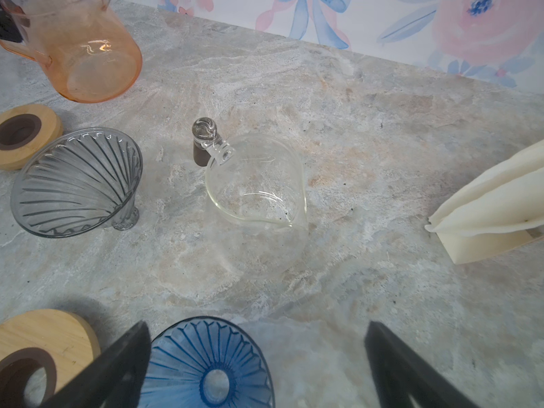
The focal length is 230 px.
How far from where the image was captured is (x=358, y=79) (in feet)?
1.311

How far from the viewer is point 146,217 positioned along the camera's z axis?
0.271 metres

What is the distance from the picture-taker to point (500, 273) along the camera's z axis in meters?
0.265

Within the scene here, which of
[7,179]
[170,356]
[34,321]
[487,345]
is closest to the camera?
[170,356]

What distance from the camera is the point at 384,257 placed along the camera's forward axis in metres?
0.266

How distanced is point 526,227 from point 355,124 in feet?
0.702

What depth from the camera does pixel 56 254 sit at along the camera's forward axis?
0.246m

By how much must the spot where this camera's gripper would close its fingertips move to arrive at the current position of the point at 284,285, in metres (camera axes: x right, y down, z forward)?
(0.019, 0.031, 0.152)

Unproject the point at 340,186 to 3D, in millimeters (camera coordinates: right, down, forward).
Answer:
(88, -21, 304)

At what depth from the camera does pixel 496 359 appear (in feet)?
0.749

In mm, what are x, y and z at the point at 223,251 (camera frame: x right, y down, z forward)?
(-57, 51, 258)

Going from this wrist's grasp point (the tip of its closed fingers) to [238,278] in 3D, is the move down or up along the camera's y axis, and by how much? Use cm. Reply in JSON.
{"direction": "down", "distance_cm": 2.6}

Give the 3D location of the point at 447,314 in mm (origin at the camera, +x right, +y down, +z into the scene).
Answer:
(177, 105, 243)

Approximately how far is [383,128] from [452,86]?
0.532ft

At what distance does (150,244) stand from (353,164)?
0.904ft

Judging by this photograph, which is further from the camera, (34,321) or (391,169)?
(391,169)

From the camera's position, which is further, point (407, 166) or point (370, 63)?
point (370, 63)

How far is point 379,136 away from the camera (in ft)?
1.132

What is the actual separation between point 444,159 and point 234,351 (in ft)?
1.153

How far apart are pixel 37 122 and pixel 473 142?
0.617 m

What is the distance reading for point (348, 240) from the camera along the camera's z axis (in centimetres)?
27.2

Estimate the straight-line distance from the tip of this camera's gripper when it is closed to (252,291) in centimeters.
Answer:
15.2

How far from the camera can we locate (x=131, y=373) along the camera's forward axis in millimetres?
84

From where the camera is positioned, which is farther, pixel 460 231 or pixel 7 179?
pixel 7 179

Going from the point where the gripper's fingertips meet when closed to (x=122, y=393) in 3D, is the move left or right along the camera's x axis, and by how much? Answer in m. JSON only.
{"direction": "left", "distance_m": 0.049}

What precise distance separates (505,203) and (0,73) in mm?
745

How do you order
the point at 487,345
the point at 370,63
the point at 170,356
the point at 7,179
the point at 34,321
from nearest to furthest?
the point at 170,356
the point at 34,321
the point at 487,345
the point at 7,179
the point at 370,63
